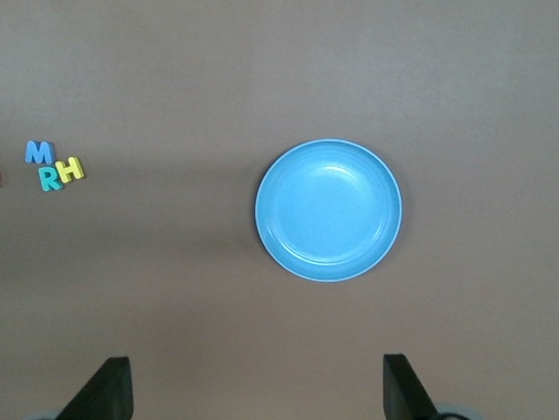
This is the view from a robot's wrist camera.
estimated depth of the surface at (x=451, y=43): 22 inches.
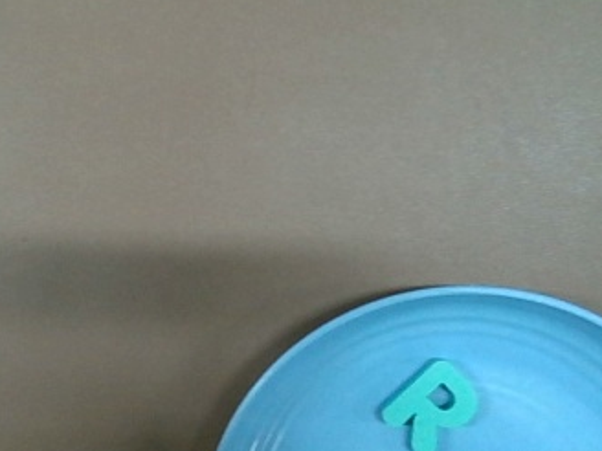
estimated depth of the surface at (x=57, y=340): 12 inches.
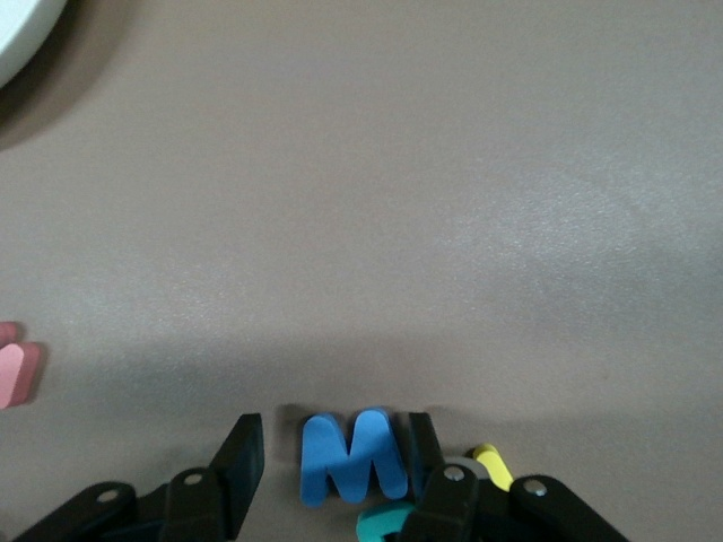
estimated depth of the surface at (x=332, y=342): 7 inches.
